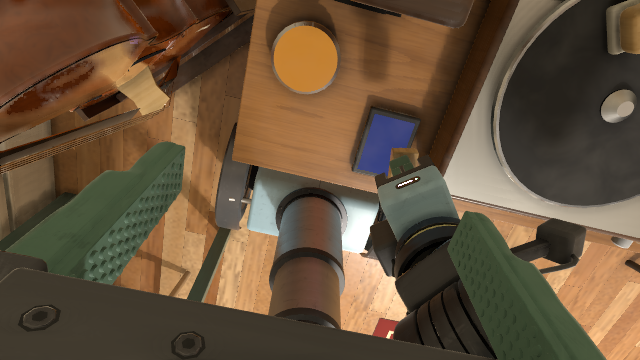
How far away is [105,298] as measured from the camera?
0.06 metres

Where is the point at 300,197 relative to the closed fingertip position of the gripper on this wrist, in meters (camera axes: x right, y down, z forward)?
(-0.053, 0.038, 0.850)

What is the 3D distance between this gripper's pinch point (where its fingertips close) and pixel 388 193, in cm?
13.6

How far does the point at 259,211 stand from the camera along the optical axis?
1046mm

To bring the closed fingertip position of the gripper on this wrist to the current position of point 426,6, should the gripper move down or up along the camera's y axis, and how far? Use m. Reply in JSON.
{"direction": "up", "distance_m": 0.115}

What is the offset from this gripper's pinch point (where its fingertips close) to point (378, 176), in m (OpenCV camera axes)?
(0.046, -0.011, 0.157)

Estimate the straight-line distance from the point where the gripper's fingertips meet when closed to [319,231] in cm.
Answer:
72.0

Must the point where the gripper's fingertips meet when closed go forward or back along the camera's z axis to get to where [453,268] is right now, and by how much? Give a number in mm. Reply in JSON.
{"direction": "forward", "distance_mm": 77}

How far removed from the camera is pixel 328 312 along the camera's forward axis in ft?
2.22

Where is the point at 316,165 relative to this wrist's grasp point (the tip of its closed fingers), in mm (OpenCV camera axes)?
(-6, -27, 360)

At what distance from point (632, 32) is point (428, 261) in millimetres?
292

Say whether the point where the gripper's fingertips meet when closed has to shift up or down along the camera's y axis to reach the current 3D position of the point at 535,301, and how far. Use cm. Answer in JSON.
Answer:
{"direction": "down", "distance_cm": 2.6}

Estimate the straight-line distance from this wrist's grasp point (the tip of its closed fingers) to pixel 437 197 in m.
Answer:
0.14

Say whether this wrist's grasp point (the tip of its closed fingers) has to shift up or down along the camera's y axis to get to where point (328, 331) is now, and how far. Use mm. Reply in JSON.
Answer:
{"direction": "down", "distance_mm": 17}

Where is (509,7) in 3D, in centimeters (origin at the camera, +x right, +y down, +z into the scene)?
(18.6, -17.0, 37.6)

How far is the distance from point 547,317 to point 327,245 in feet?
2.42

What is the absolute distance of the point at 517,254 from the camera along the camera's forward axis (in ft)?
0.85

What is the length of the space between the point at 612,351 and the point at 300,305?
1863 mm

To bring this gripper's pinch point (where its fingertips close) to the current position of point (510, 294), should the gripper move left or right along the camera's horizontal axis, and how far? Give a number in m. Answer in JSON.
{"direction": "right", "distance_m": 0.055}

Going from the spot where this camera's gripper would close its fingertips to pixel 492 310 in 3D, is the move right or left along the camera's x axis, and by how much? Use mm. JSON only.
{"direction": "right", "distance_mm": 52}
